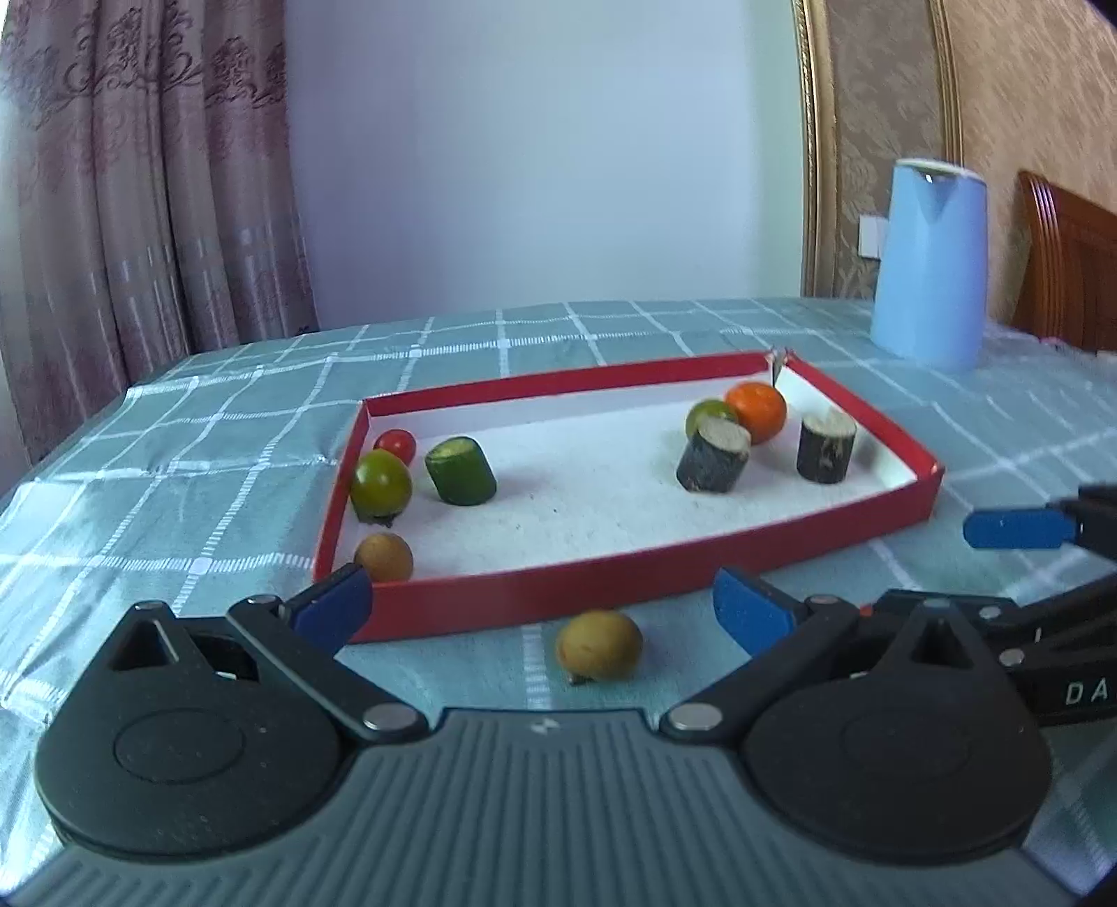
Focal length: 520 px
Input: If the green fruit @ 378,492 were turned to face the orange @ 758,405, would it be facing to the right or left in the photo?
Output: right
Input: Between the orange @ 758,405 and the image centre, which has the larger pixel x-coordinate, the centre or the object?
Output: the object
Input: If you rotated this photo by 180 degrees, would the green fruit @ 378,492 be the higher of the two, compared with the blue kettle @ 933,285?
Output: yes
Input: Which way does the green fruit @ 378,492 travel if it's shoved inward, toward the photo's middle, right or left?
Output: right
